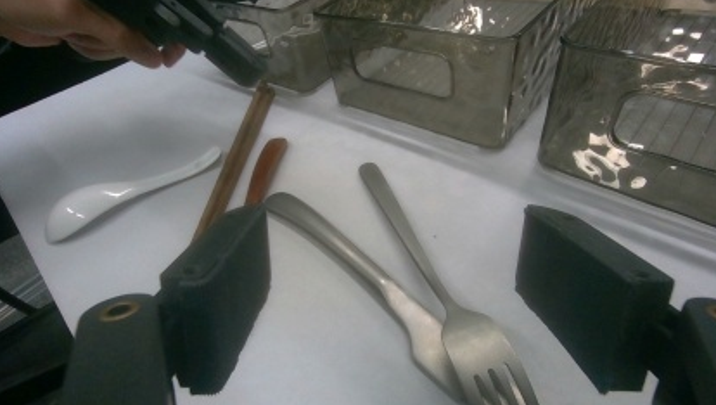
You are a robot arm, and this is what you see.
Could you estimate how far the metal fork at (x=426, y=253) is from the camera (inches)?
In camera coordinates, the metal fork at (x=426, y=253) has a depth of 8.0 in.
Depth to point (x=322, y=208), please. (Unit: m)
The camera is separated from point (x=322, y=208) by 0.242 m.
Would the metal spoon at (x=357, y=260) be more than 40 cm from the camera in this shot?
No.
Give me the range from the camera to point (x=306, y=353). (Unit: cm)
The camera sees point (x=306, y=353) at a depth of 17.6 cm.
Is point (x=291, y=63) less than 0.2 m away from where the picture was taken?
No.
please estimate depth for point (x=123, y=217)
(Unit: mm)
The range from the camera to point (x=123, y=217) is 269 mm.
